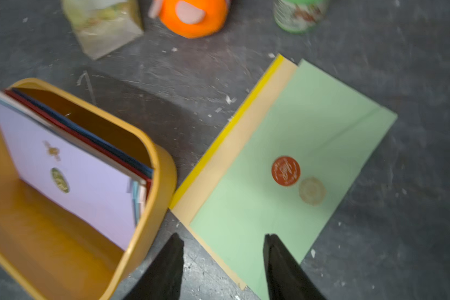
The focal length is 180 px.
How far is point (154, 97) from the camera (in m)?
0.25
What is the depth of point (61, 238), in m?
0.22
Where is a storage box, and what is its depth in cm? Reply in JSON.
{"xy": [150, 214], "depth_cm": 16.0}
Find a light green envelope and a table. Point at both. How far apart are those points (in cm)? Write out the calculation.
Light green envelope: at (299, 132), depth ≈ 20.5 cm
Table: at (426, 199), depth ≈ 17.3 cm
Gap in the image plane ≈ 12.4 cm
Depth gap = 20.5 - 17.3 = 3.2 cm
Total distance = √(gap in the image plane² + depth gap²) = √(12.4² + 3.2²) = 12.8 cm
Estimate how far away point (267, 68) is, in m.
0.23
